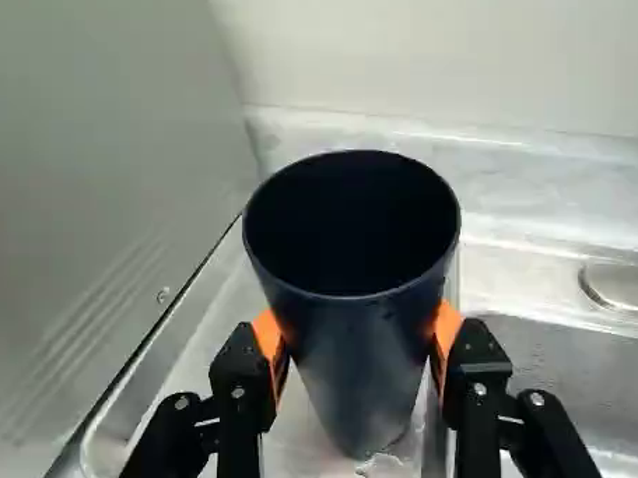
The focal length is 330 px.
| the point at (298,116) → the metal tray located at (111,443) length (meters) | 0.336 |
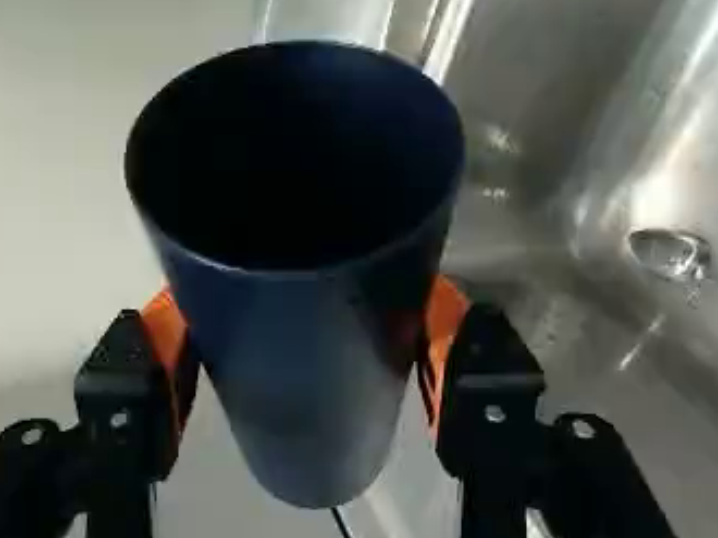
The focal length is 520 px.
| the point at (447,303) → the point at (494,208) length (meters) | 0.321 |
